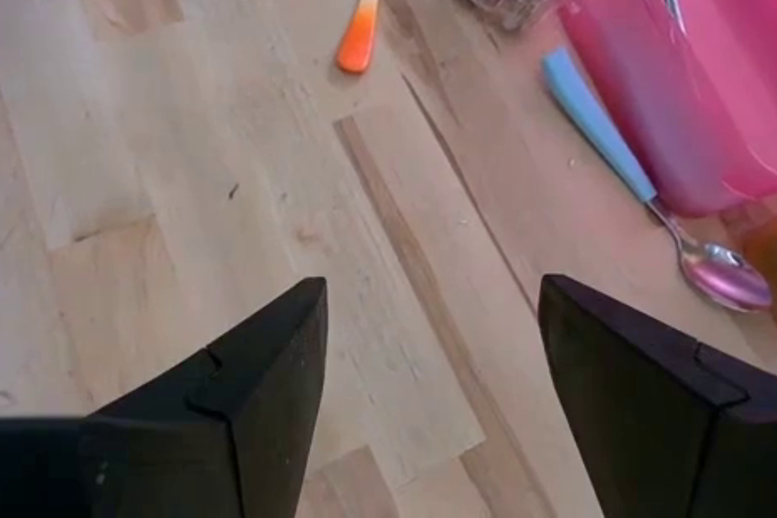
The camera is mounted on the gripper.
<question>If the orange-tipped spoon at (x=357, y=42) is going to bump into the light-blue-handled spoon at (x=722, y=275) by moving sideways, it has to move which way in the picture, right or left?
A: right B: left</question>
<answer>A</answer>
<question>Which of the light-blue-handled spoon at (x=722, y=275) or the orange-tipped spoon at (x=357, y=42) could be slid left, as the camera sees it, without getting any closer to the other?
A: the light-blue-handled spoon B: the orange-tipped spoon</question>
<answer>B</answer>
